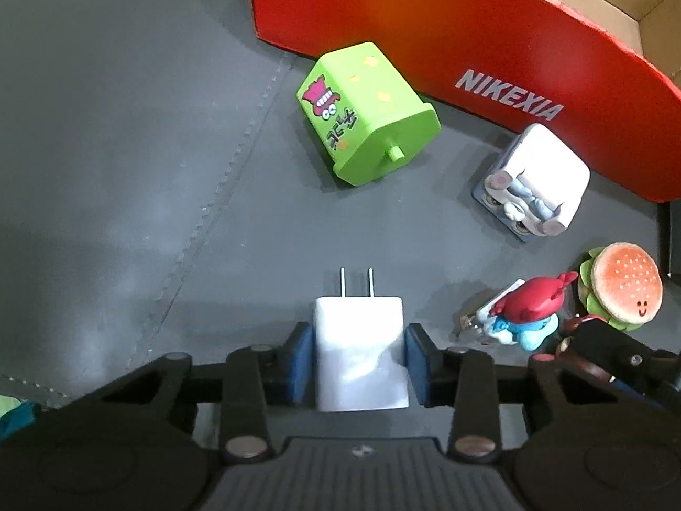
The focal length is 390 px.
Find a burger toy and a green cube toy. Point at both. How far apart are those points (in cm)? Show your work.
Burger toy: at (619, 285), depth: about 18.0 cm
Green cube toy: at (363, 110), depth: about 15.7 cm
Offset across the image: about 16.1 cm
Depth offset = 18.0 - 15.7 = 2.3 cm
Distance = sqrt(offset across the image^2 + depth offset^2) = sqrt(16.1^2 + 2.3^2) = 16.3 cm
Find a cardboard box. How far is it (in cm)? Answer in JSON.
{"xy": [590, 28], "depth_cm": 12.2}
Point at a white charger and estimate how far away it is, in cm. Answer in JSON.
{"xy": [360, 351], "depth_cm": 14.8}
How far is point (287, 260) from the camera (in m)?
0.184
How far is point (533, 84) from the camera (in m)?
0.173
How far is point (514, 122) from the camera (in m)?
0.213
